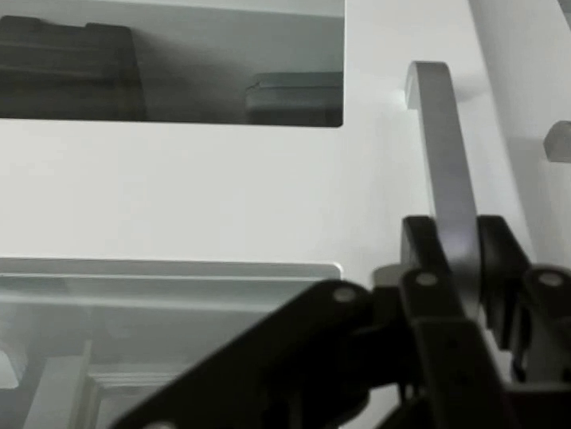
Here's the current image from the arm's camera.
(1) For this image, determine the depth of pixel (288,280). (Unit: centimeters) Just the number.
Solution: 18.9
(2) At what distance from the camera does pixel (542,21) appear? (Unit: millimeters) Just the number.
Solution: 307
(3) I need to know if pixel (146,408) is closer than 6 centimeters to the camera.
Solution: No
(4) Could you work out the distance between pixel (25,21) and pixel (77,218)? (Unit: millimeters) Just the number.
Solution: 303
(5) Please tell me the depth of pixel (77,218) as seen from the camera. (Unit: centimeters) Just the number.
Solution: 19.6
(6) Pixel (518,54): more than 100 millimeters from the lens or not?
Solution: Yes
